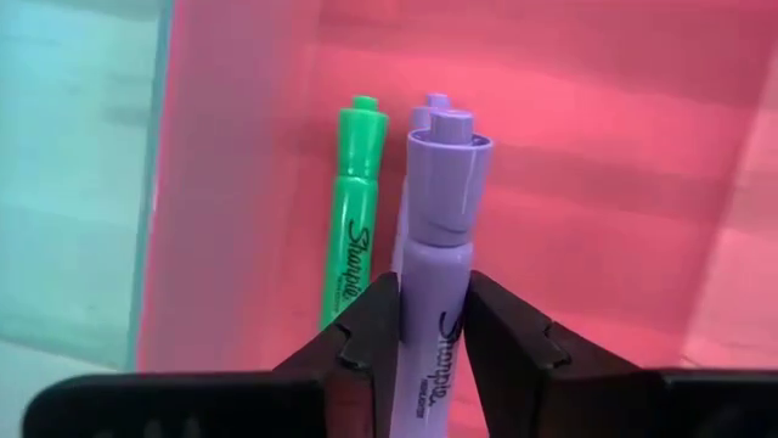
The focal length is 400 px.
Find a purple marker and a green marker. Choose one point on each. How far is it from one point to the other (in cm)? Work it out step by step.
Purple marker: at (433, 231), depth ≈ 8.9 cm
Green marker: at (353, 231), depth ≈ 14.5 cm
Gap across the image ≈ 2.4 cm
Depth gap = 14.5 − 8.9 = 5.6 cm
Total distance = √(gap across the image² + depth gap²) = √(2.4² + 5.6²) = 6.1 cm
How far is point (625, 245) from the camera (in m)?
0.150
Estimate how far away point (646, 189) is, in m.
0.147
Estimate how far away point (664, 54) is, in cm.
14.1
